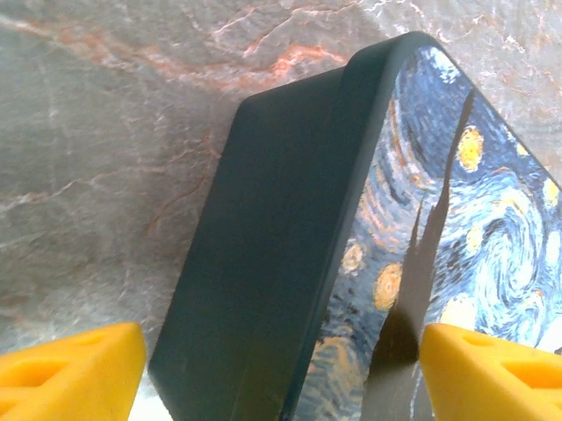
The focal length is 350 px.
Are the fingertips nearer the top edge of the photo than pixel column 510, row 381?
yes
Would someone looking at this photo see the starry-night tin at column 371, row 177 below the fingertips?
no
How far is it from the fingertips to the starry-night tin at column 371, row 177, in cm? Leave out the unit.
5.0
